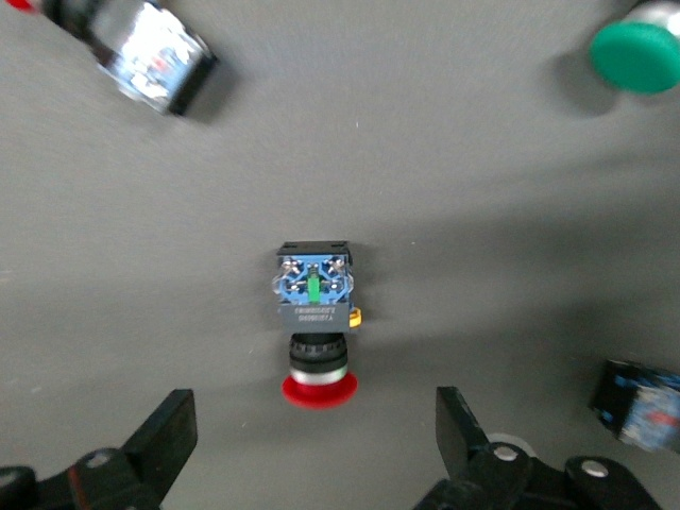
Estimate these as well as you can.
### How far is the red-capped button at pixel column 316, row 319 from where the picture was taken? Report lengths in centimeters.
19.7 centimeters.

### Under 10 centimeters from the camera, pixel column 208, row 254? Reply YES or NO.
NO.

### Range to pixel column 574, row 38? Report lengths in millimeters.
190 millimeters.

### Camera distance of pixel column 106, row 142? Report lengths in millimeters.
200 millimeters.

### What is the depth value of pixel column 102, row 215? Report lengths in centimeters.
20.9 centimeters.

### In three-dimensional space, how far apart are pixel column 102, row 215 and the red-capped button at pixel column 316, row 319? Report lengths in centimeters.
12.2 centimeters.

